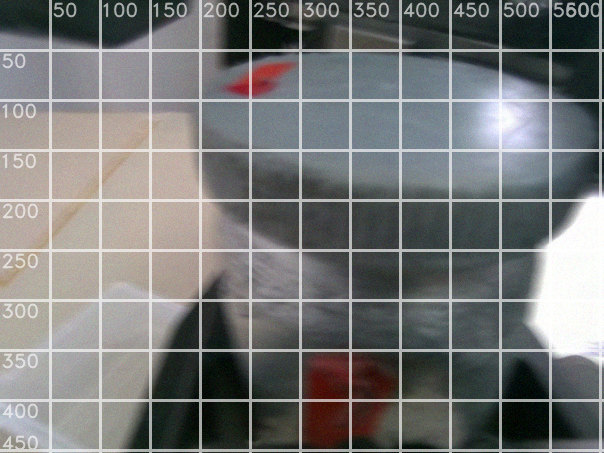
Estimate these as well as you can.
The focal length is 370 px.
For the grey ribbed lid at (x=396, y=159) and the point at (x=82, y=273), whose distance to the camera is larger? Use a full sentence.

Checking the grey ribbed lid at (x=396, y=159) against the point at (x=82, y=273), the farther from the camera turns out to be the point at (x=82, y=273).

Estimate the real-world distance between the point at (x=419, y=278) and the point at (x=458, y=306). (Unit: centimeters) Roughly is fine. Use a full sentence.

The point at (x=458, y=306) lies at a distance from the point at (x=419, y=278) of about 1 cm.

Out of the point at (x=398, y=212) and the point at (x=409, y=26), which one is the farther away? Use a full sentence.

Of the point at (x=398, y=212) and the point at (x=409, y=26), the camera is farther from the point at (x=409, y=26).

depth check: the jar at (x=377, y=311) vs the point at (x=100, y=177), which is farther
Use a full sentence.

Of the jar at (x=377, y=311) and the point at (x=100, y=177), the one farther from the camera is the point at (x=100, y=177).

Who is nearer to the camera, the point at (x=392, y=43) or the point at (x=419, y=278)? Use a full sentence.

Between the point at (x=392, y=43) and the point at (x=419, y=278), the one that comes first in depth is the point at (x=419, y=278).

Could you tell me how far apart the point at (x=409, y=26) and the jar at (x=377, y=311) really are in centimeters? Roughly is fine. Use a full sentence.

In the real scene, the point at (x=409, y=26) and the jar at (x=377, y=311) are separated by 6 cm, point to point.

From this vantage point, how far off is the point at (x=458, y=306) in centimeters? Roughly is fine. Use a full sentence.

Measured from the camera, the point at (x=458, y=306) is 6 cm away.

